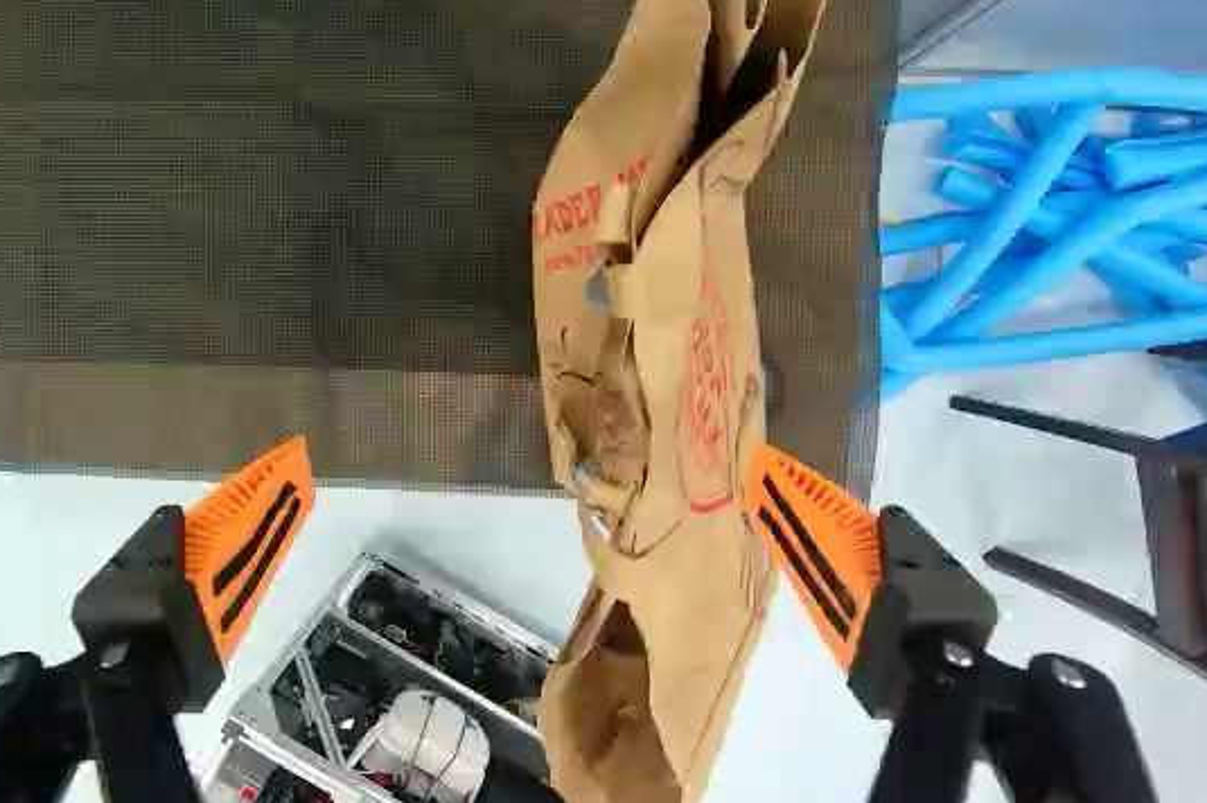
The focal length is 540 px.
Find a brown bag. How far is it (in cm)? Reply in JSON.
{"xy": [641, 260], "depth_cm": 20.9}
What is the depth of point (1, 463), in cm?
54.8
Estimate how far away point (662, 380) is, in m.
0.216
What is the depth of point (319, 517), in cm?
122.2
